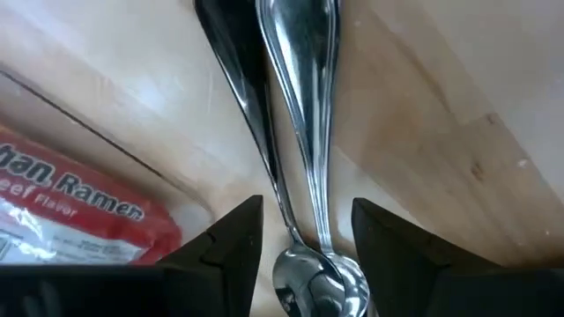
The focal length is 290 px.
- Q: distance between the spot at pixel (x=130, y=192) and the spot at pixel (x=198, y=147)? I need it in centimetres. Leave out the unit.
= 3.8
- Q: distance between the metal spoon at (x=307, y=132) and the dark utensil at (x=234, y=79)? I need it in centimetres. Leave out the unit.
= 2.8
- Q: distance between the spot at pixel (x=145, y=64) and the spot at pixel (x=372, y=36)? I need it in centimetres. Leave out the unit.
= 7.1
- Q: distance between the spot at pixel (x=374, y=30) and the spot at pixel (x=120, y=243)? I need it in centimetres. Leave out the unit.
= 12.1
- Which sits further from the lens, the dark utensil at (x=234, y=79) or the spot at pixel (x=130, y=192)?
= spot at pixel (x=130, y=192)
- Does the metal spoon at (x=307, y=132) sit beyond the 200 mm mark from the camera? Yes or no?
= No.
